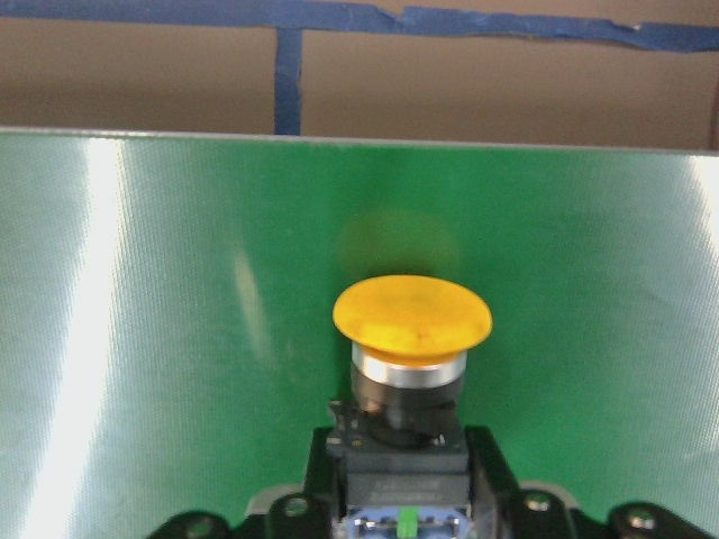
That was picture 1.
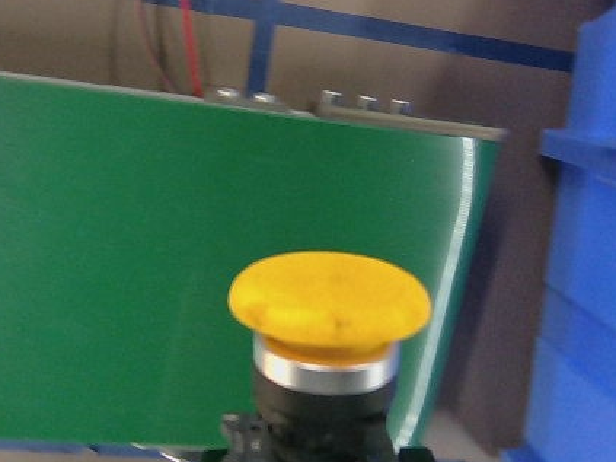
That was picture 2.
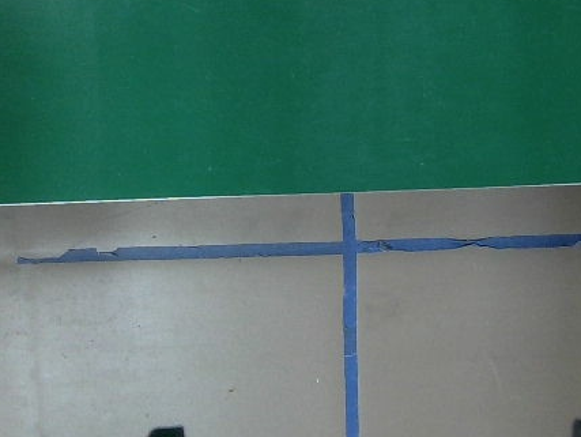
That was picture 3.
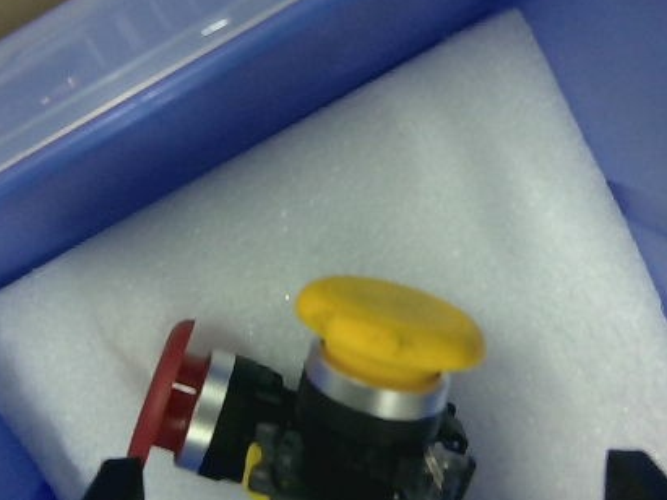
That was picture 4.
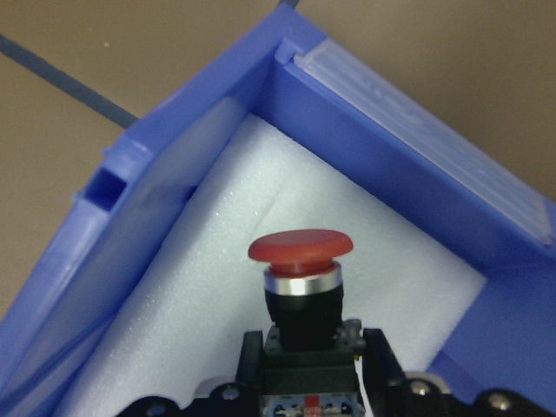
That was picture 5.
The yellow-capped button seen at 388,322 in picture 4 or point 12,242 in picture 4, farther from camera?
point 12,242 in picture 4
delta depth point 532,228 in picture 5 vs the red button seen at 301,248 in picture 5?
approx. 5.8 centimeters
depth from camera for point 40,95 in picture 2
approx. 24.7 centimeters
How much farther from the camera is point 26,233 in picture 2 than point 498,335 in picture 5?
5.0 centimeters
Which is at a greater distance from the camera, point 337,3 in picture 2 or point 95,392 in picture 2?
point 337,3 in picture 2
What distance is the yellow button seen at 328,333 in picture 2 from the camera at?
approx. 13.3 centimeters
